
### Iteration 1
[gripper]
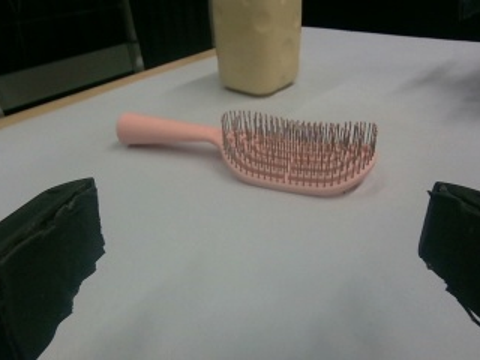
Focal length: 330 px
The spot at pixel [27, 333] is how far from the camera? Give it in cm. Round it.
6 centimetres

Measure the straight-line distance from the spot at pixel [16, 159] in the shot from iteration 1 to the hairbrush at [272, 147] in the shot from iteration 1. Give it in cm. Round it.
24 centimetres


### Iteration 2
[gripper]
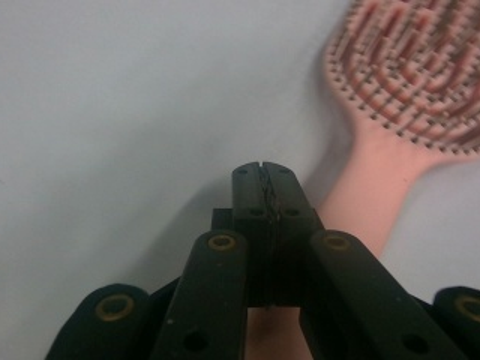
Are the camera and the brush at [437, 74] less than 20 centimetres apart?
Yes

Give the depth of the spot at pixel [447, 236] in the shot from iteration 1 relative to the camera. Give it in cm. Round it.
8 centimetres

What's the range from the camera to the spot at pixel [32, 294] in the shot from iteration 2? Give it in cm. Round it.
11 centimetres

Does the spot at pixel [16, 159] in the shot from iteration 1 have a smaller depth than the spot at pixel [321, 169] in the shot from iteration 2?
No

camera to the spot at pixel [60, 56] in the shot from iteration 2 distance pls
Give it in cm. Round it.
14 centimetres

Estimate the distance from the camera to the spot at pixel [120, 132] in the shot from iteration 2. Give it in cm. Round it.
13 centimetres

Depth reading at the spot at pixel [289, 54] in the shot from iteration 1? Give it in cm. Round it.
39 centimetres

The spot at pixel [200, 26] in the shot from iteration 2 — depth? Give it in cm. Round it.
14 centimetres

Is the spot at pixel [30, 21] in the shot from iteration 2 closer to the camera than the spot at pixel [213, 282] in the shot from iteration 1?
Yes

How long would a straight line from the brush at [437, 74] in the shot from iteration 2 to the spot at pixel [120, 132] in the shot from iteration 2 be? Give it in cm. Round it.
12 centimetres

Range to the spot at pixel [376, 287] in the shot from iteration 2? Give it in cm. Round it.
6 centimetres

